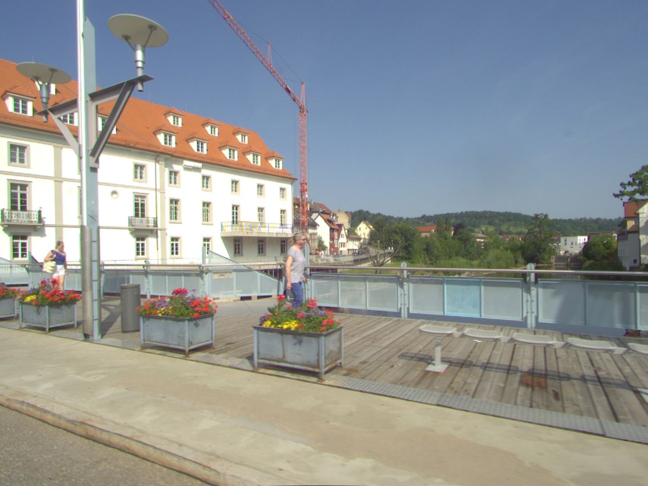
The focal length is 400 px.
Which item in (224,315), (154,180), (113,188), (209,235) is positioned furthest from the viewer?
(209,235)

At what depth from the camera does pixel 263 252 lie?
4779cm

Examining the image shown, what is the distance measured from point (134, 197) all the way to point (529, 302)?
3533 cm

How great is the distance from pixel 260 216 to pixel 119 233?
16887 mm

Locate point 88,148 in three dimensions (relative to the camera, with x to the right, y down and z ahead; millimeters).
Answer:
(-3716, -1436, 6209)

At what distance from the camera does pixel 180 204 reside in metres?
39.3

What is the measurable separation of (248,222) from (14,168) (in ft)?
71.5

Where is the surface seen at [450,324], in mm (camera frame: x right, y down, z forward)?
(2344, 1453, 7438)

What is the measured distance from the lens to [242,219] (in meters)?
45.2

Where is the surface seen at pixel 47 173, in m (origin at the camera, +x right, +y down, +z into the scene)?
(-21.17, -5.11, 30.10)

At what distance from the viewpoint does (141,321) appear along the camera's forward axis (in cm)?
689

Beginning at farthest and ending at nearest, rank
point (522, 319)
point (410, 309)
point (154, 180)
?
1. point (154, 180)
2. point (410, 309)
3. point (522, 319)

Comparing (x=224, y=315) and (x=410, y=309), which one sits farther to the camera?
(x=224, y=315)

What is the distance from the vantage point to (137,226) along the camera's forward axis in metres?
34.7

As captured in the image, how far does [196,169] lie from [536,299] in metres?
38.6

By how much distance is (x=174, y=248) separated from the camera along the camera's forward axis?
127 ft

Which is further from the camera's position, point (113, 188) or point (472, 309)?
point (113, 188)

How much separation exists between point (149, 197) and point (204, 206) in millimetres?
6216

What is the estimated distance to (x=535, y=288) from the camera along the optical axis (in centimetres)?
695

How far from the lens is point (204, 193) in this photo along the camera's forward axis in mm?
41380

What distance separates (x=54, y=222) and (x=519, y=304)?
33.7 m

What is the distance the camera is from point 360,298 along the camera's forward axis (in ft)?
27.9

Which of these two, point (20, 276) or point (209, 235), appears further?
point (209, 235)
